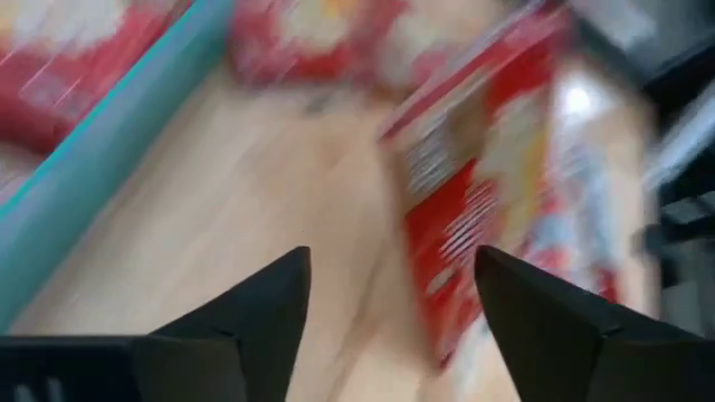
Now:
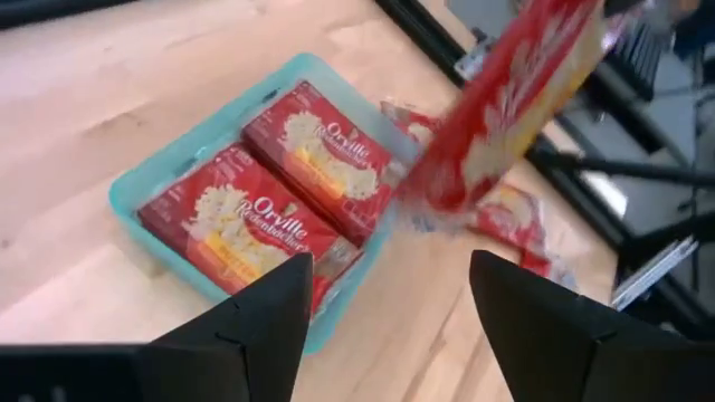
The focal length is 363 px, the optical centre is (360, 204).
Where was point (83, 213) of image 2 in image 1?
out of view
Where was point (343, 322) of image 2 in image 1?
hidden
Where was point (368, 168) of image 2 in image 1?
out of view
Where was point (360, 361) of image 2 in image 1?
out of view
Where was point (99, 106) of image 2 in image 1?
out of view
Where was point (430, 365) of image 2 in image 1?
[346, 379]
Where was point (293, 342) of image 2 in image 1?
on the gripper
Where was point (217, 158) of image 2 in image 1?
out of view
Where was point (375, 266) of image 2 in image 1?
[187, 199]
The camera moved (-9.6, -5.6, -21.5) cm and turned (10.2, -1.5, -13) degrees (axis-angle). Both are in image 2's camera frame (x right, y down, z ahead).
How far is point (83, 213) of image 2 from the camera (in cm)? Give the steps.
Match in image 1: out of view, so can't triangulate
Depth ≈ 28.2 cm
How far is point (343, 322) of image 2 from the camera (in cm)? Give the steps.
Match in image 1: hidden, so can't triangulate
Depth ≈ 34.6 cm
